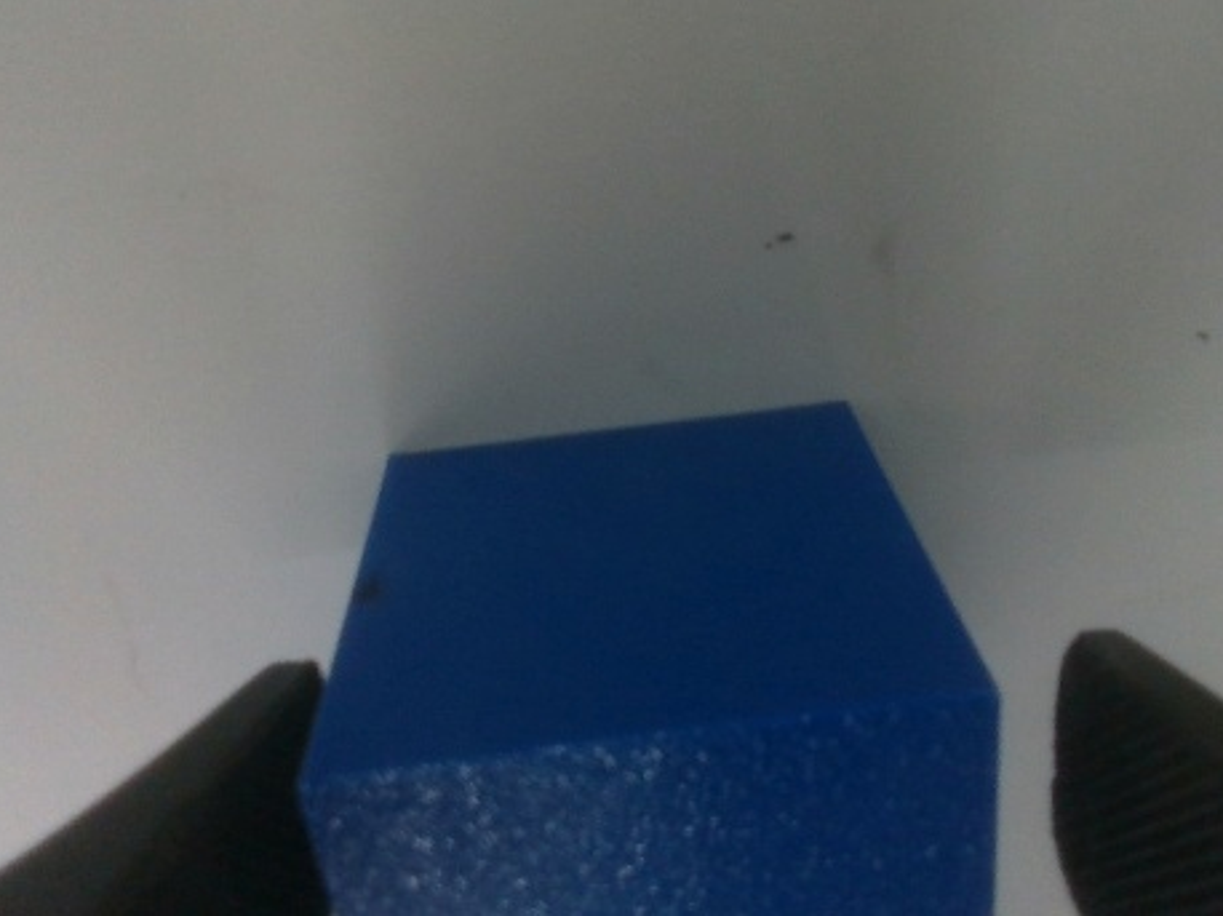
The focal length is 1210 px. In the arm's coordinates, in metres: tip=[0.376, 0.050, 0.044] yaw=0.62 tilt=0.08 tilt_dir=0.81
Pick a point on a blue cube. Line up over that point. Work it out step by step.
Blue cube: at (652, 610)
Going straight down, the gripper lands at: (718, 730)
Offset right in the picture ~ -0.005 m
Offset up in the picture ~ 0.020 m
Picture right, in the arm's axes = (cos(yaw), sin(yaw)) = (cos(0.62), sin(0.62)) = (0.814, 0.581)
Picture up, in the arm's axes = (-sin(yaw), cos(yaw)) = (-0.581, 0.814)
Move = offset right * picture right + offset up * picture up = -0.005 * (0.814, 0.581) + 0.020 * (-0.581, 0.814) = (-0.016, 0.013) m
New position = tip + move = (0.376, 0.050) + (-0.016, 0.013) = (0.360, 0.063) m
Distance to move = sqrt((-0.016)**2 + 0.013**2) = 0.021 m
Lined up before the move (within 0.02 m)? 0.021 >= 0.02, so no
